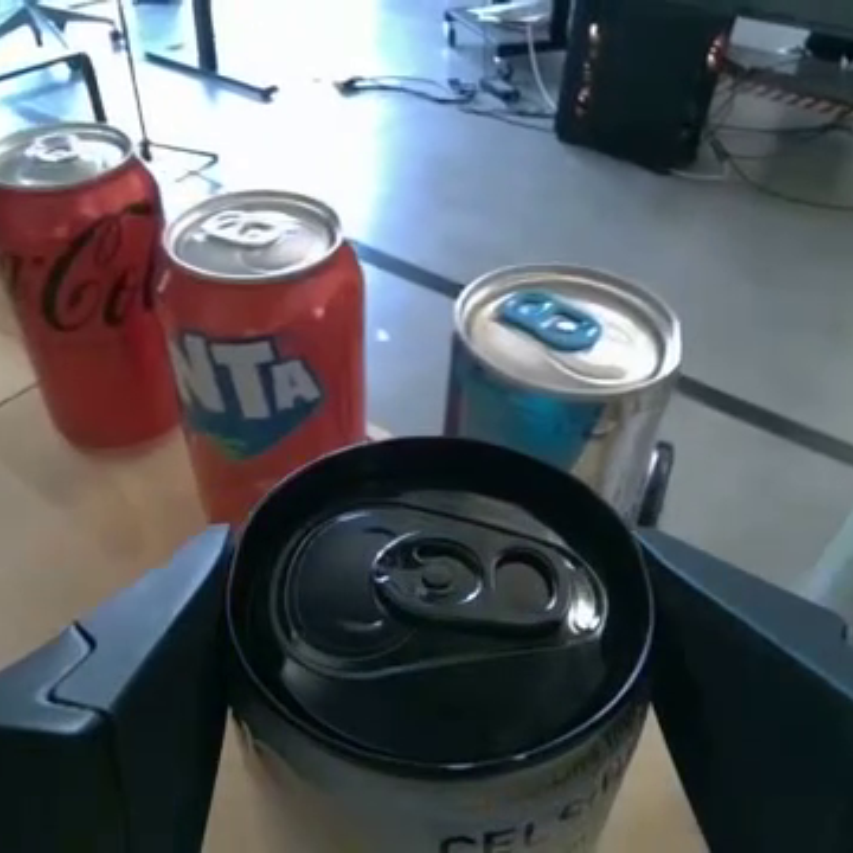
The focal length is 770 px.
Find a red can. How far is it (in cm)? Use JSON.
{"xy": [69, 202], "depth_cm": 25.8}
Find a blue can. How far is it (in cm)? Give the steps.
Location: (565, 342)
Edge pixels: (452, 347), (664, 409)
Size in the image = sqrt((664 - 452)**2 + (409 - 347)**2) = 221 px
Physical size ~ 4.9 cm
Distance from the camera = focal length * physical size / size in the image = 770 * 4.9 / 221 = 17.1 cm
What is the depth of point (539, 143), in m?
2.774
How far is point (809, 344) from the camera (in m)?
1.891
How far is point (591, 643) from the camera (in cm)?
9.0
